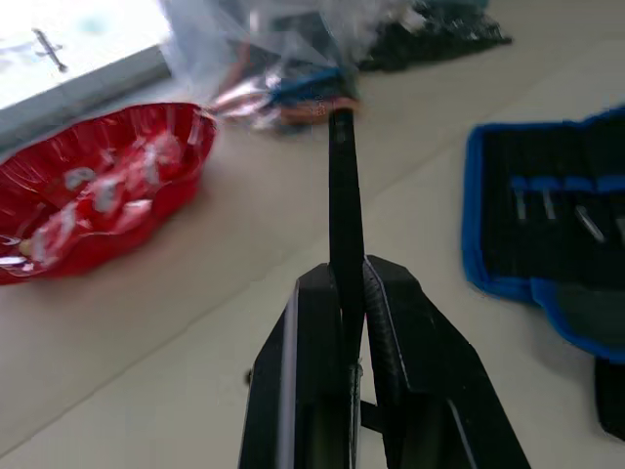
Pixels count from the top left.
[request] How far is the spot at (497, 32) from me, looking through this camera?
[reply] 16.6 inches.
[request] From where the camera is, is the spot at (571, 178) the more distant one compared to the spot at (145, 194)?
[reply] Nope.
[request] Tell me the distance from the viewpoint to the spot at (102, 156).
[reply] 15.1 inches.
